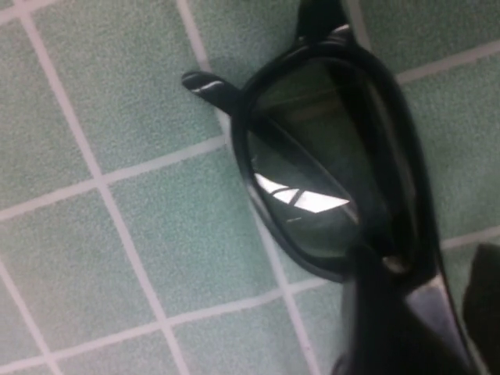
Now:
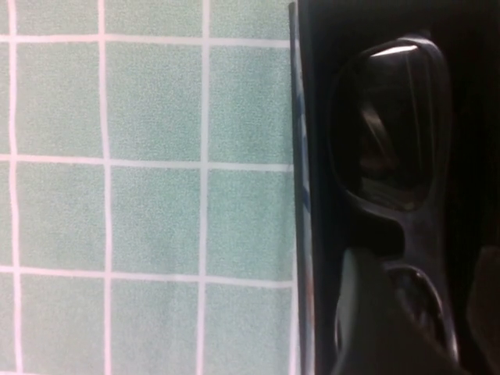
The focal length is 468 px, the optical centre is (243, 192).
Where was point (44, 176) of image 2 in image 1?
out of view
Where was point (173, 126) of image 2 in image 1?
out of view
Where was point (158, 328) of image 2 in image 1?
out of view
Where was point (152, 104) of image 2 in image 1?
out of view
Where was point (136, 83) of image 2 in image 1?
out of view
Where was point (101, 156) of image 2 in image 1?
out of view
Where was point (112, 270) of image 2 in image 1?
out of view
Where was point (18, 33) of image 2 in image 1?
out of view
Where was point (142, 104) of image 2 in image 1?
out of view
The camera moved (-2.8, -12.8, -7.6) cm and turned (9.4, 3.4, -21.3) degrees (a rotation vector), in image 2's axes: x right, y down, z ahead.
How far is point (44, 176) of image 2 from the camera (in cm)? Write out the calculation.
Same point in image 1: out of view, so can't triangulate
Estimated depth ≈ 19.5 cm
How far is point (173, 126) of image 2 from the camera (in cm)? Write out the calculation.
Same point in image 1: out of view, so can't triangulate
Estimated depth ≈ 18.9 cm
